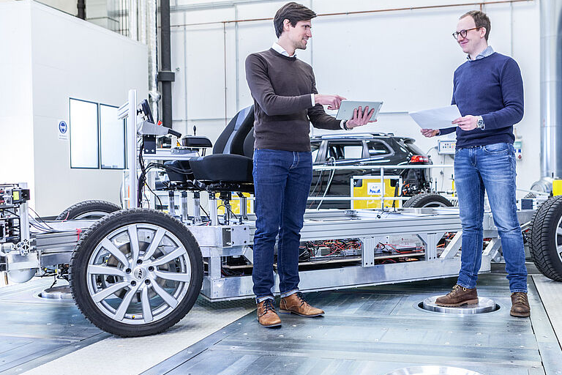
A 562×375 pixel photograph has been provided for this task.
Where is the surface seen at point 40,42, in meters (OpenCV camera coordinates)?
(-3.66, -2.20, 9.29)

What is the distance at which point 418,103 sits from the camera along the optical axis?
40.0ft

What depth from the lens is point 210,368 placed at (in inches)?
89.3

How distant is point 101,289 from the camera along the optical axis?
277cm

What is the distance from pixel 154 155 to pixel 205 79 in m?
10.4

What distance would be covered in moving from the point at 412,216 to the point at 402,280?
18.9 inches

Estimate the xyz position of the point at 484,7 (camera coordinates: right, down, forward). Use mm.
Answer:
(3984, -3511, 11883)

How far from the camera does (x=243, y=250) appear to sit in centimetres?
332

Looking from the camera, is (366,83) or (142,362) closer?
(142,362)

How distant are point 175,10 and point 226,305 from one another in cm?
1133

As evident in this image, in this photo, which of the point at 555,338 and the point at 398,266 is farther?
the point at 398,266

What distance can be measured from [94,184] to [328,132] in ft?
14.8

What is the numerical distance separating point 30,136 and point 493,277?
23.7 ft

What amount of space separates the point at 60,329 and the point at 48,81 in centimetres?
739

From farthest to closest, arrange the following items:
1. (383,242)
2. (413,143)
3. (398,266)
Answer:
(413,143) → (383,242) → (398,266)

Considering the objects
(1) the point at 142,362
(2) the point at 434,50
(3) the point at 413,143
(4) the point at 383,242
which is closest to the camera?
(1) the point at 142,362

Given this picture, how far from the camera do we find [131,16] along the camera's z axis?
39.8 feet

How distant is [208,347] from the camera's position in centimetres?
256

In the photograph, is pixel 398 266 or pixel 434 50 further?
pixel 434 50

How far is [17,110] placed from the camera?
9162 mm

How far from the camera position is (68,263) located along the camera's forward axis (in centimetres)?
304

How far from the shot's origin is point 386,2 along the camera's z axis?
12354mm

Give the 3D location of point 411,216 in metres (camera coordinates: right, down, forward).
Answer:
(0.88, 0.19, 4.05)
